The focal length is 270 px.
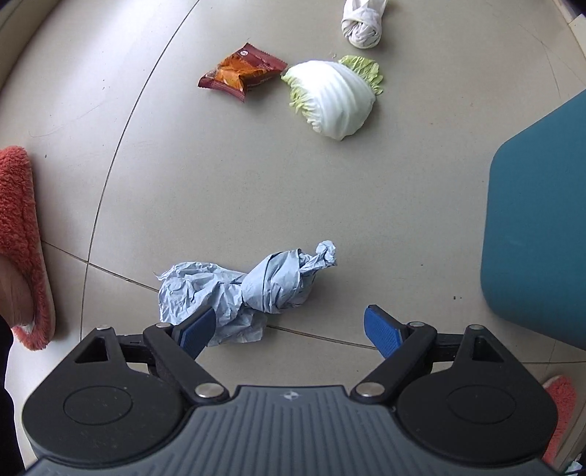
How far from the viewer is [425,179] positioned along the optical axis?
22.3 cm

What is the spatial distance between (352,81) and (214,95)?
0.12m

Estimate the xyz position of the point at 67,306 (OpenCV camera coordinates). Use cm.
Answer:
(-24.2, 6.8, 21.6)

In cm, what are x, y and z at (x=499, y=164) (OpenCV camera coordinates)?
(19.8, -7.7, 20.2)

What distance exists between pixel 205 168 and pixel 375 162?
0.14 metres

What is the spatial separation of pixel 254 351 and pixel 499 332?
25.4 cm

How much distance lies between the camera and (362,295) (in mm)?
220

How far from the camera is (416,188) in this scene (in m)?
0.22

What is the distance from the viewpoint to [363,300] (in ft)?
0.72

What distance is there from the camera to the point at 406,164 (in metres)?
0.22

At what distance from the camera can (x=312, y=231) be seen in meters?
0.22

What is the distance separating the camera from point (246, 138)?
22.0cm

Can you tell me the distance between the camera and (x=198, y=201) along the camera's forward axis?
0.22 m

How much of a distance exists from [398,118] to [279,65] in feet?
0.39

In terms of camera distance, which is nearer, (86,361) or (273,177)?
(86,361)

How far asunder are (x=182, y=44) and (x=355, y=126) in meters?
0.20

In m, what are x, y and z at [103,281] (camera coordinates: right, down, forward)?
(-0.181, 0.036, 0.217)

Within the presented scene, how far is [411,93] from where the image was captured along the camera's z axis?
0.735ft

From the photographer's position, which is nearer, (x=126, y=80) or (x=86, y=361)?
(x=86, y=361)

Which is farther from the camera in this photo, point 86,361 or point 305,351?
point 305,351

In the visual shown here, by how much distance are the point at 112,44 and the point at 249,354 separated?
389mm
